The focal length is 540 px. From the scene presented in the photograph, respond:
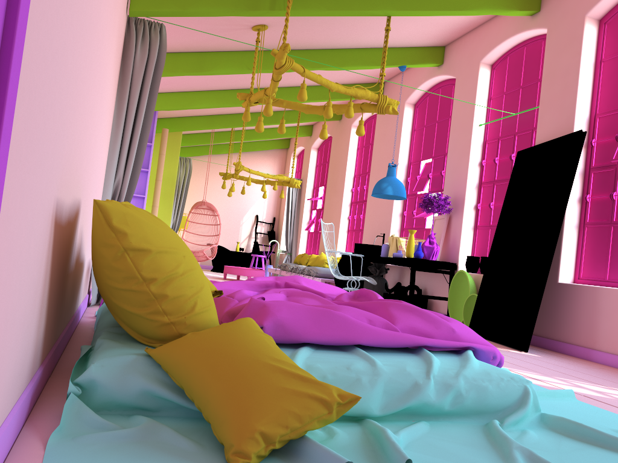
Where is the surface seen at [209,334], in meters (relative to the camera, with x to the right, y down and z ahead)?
(-0.37, 0.36, 1.96)

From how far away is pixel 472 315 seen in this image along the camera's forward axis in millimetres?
6195

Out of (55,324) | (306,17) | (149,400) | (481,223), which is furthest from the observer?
(481,223)

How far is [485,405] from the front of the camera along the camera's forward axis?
2.39 meters

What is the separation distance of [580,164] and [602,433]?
4.05 metres

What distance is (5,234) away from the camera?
1.14 meters

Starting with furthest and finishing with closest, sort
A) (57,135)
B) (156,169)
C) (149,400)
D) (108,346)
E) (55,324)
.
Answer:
1. (156,169)
2. (55,324)
3. (108,346)
4. (149,400)
5. (57,135)

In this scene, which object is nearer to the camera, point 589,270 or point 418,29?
point 589,270

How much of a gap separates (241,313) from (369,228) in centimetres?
768

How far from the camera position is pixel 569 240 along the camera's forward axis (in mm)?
5553

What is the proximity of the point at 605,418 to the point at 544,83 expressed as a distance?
4413 millimetres

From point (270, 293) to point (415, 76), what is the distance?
6.99 meters

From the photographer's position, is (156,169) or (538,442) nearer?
(538,442)

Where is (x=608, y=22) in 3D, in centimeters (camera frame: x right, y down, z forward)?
(313, -226, 559)

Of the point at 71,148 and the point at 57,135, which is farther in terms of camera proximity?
the point at 71,148

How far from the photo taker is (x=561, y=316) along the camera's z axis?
541 cm

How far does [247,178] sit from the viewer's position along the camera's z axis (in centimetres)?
1176

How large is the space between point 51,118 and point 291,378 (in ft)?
3.56

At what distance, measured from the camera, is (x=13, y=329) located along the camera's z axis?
4.55 ft

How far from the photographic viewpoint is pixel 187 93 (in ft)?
29.3

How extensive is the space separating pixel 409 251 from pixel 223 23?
3.70m

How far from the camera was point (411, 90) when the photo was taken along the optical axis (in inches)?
357

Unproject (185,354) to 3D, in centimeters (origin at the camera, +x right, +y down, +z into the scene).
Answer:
(-44, 41, 189)
